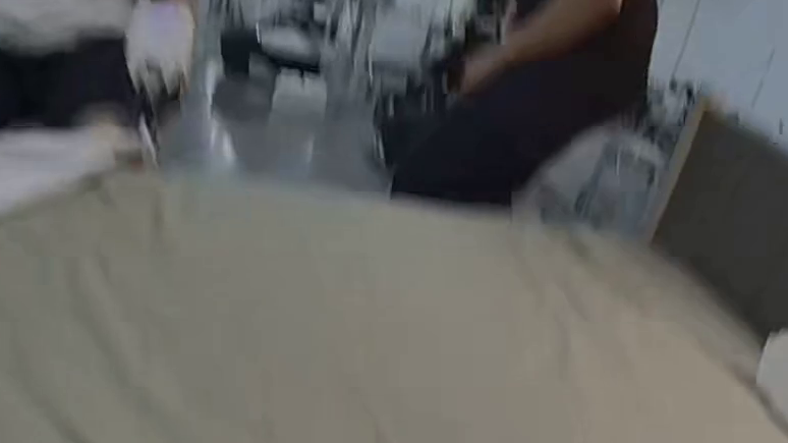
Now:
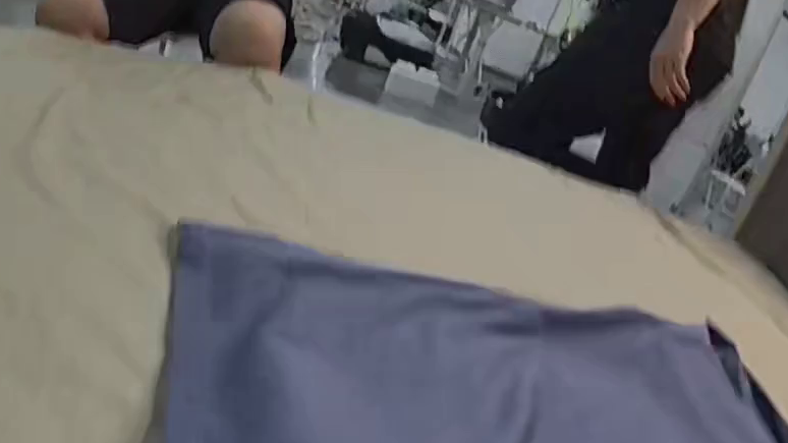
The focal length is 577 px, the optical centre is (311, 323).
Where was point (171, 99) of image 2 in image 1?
out of view
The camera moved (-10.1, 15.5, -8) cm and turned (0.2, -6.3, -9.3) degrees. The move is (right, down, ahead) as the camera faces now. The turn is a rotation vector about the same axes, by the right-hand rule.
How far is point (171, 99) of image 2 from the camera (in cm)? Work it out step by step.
Same point in image 1: out of view, so can't triangulate
Depth by eye ≈ 72.2 cm
